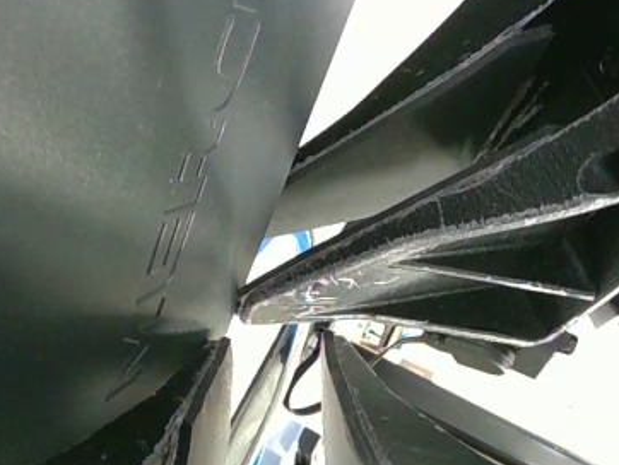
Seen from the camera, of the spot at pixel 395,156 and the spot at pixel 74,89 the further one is the spot at pixel 395,156.
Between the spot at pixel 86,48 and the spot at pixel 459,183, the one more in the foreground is the spot at pixel 86,48.
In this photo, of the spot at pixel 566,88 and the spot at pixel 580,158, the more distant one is the spot at pixel 566,88.
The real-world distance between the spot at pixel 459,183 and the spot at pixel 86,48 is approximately 0.09 metres.
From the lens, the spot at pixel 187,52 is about 0.08 metres away.
